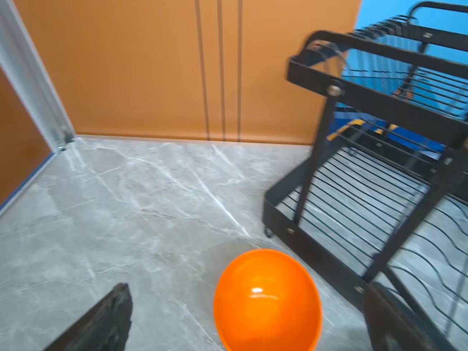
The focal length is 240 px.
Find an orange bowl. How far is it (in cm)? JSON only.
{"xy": [268, 307], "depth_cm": 28.7}
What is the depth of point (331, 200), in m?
0.427
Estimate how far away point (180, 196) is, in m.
0.423
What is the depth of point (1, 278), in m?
0.311
